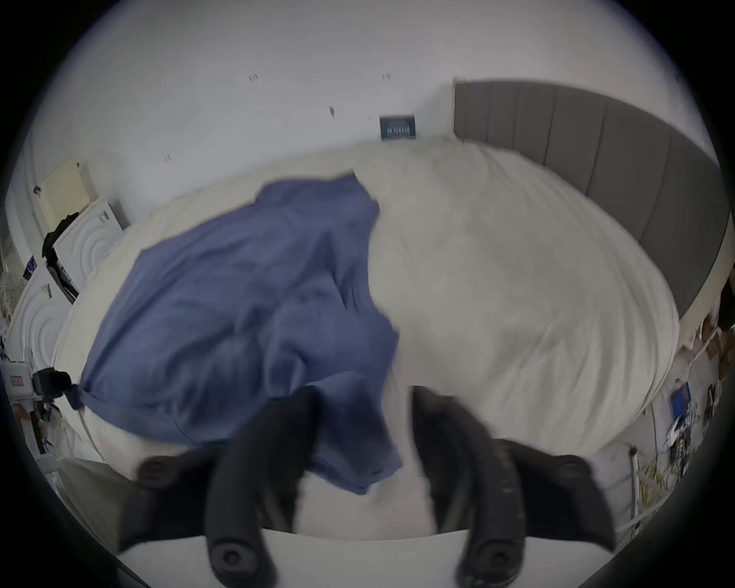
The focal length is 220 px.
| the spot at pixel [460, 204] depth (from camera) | 33 cm |
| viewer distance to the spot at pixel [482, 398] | 15 cm |
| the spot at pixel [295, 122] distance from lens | 79 cm |
